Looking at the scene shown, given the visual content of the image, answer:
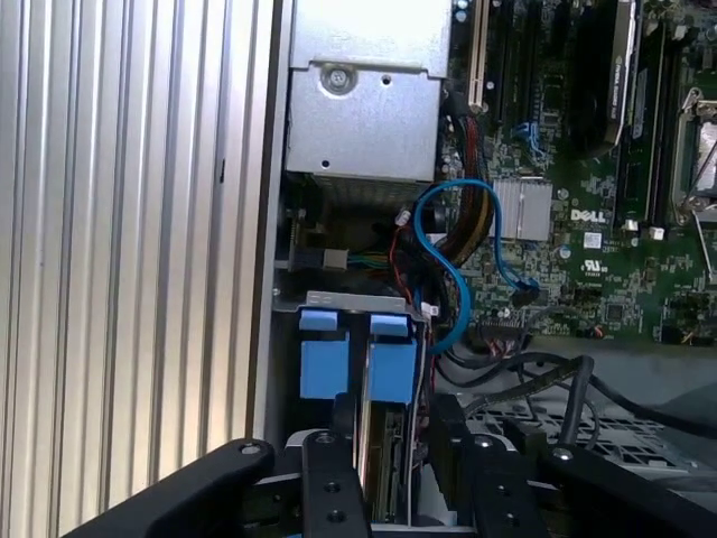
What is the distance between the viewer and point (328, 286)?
252 millimetres

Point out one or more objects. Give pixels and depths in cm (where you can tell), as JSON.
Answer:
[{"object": "disk", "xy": [381, 457], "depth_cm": 20.5}, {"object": "slatted table", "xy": [136, 224], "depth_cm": 35.3}, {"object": "power-supply box", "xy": [359, 124], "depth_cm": 18.6}, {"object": "blue cable", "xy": [454, 183]}]

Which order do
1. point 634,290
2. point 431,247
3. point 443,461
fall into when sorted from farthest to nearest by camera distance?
point 634,290
point 431,247
point 443,461

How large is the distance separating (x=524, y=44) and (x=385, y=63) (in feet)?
0.635

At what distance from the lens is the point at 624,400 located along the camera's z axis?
31.9 cm

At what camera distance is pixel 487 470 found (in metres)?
0.098

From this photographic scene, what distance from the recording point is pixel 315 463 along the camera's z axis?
0.325 feet

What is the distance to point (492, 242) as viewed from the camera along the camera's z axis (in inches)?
12.99

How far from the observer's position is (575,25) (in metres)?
0.319

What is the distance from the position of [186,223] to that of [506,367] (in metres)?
0.273

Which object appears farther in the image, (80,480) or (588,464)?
(80,480)

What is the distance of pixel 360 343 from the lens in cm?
20.4

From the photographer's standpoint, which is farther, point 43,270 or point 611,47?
point 43,270

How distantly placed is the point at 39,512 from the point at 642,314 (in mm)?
510

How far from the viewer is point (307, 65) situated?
183 millimetres

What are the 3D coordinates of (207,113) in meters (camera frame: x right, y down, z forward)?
(-0.121, -0.128, 0.352)

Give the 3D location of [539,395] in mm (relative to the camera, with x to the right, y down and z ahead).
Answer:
(141, 95, 345)

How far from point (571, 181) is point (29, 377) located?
457 mm
